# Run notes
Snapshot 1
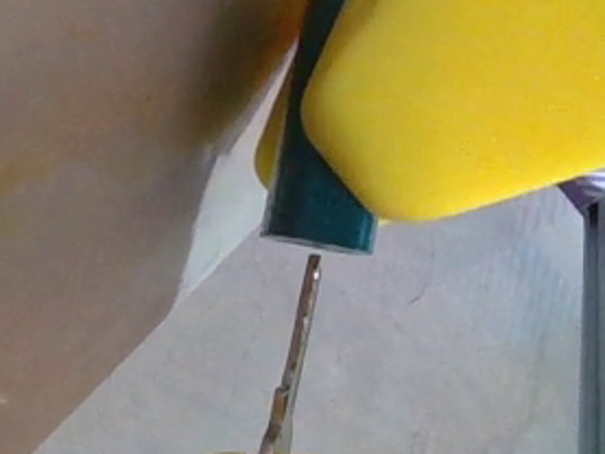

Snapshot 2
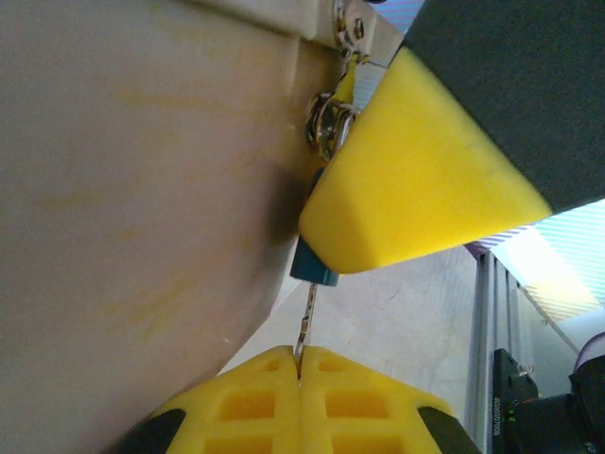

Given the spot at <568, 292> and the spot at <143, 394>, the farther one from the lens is the spot at <568, 292>.
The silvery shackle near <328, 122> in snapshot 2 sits 3 in from the camera.
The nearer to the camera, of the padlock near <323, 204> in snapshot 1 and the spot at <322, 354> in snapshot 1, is the padlock near <323, 204> in snapshot 1.
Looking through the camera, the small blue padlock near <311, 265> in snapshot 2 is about 3 in away.
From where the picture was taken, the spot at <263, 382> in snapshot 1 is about 12 in away.
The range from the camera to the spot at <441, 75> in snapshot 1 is 3 in.
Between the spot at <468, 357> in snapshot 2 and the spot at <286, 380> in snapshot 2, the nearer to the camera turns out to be the spot at <286, 380> in snapshot 2.
